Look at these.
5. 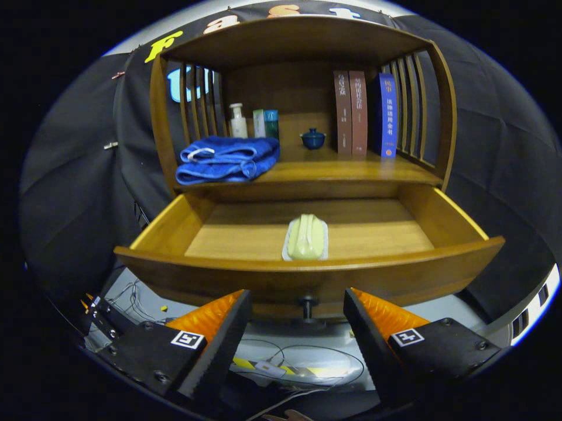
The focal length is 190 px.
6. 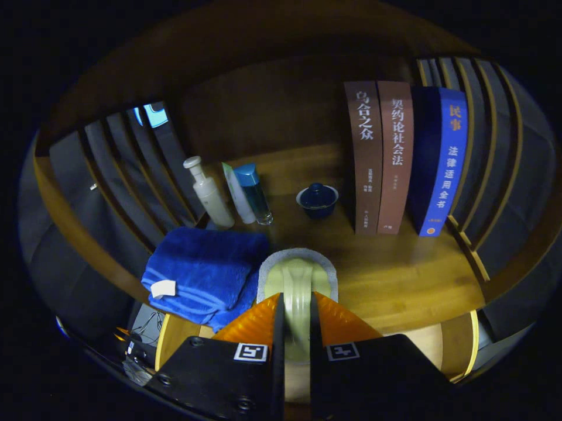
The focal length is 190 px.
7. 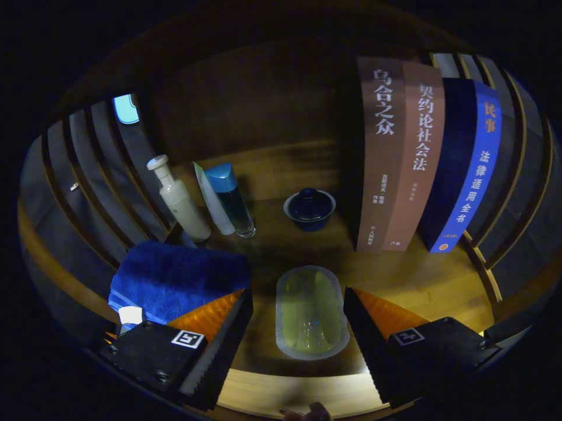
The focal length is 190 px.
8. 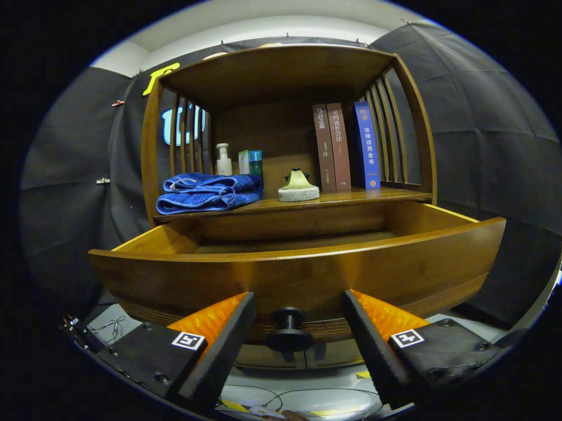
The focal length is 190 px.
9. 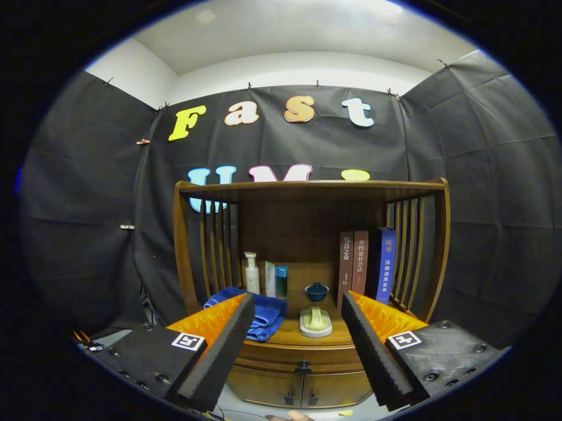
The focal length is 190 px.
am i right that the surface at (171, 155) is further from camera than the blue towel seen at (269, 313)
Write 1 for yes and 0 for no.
1
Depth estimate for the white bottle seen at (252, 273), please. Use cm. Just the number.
56.3
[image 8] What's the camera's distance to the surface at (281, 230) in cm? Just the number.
44.3
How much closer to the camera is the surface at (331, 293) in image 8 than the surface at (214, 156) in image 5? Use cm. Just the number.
19.9
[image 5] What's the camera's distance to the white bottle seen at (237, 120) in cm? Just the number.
47.2
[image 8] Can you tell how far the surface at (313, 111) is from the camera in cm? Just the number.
42.5
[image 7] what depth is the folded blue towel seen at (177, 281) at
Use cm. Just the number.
18.2
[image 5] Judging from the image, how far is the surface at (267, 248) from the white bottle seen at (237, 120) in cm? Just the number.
40.3
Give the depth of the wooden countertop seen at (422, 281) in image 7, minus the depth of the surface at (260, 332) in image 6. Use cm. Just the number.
9.8
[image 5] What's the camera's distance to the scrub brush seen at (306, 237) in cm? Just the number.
31.2
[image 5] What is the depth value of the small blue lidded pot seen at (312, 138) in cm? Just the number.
47.0
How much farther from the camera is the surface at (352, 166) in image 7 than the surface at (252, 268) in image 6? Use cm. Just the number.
6.1
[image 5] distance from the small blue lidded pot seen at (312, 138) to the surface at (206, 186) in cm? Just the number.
30.5
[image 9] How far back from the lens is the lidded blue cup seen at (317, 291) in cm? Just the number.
52.4
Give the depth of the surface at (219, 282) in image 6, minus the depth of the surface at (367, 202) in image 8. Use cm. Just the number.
-6.6
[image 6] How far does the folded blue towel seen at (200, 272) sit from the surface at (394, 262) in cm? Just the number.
27.5
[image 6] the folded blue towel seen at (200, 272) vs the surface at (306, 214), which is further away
surface at (306, 214)
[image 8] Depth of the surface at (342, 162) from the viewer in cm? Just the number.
44.6
